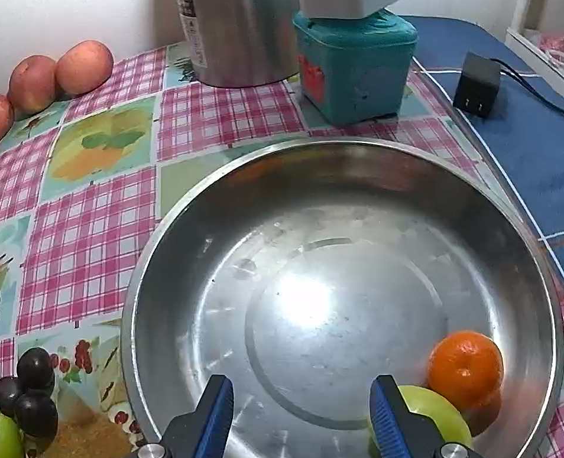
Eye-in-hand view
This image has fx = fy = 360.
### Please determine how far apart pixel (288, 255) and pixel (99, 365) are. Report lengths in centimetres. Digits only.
13.3

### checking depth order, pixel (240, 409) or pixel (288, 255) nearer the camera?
pixel (240, 409)

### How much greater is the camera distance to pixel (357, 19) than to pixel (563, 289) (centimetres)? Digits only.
4.0

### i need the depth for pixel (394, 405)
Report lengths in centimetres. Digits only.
8.9

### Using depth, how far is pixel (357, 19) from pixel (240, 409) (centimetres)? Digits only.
26.2

